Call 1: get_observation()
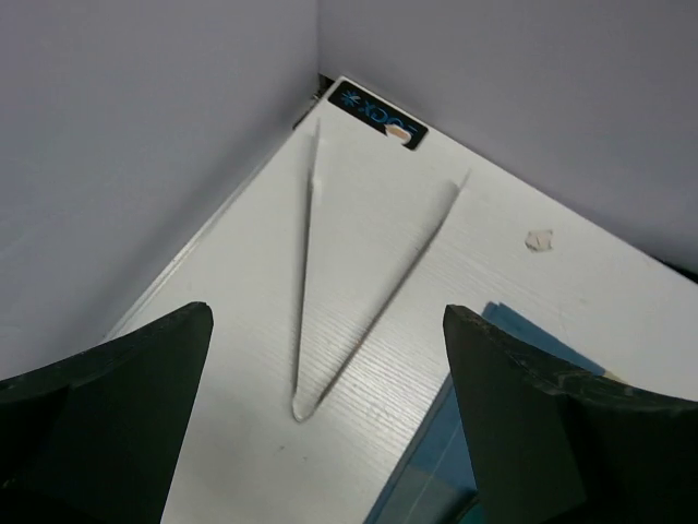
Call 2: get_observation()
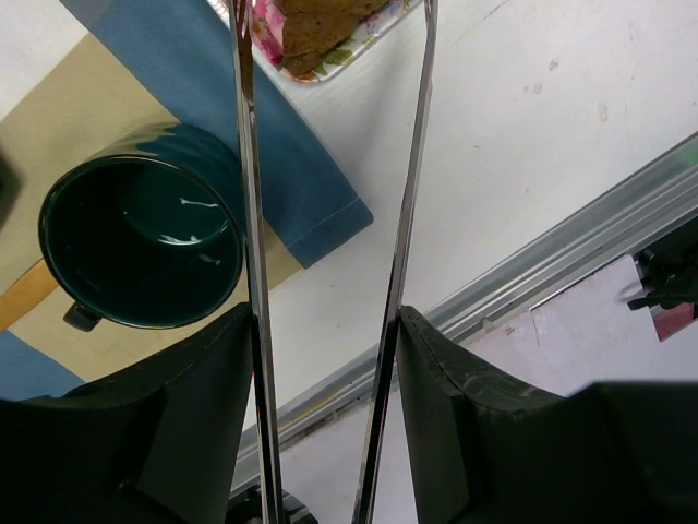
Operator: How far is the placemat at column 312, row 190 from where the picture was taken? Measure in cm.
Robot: Somewhere near 27.7 cm.
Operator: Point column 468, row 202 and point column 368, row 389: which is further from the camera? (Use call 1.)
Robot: Point column 468, row 202 is the more distant one.
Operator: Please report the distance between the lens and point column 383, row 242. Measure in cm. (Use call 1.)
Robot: It's about 40.8 cm away.
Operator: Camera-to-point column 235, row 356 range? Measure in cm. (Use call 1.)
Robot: Approximately 36.7 cm.
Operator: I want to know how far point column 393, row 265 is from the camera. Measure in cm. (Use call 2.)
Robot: I'd estimate 31.1 cm.
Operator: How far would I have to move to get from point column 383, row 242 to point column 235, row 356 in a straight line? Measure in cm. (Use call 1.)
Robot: ~17.0 cm
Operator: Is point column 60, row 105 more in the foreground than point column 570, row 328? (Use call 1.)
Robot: yes
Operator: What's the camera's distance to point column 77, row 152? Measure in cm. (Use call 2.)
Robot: 24.5 cm or so.
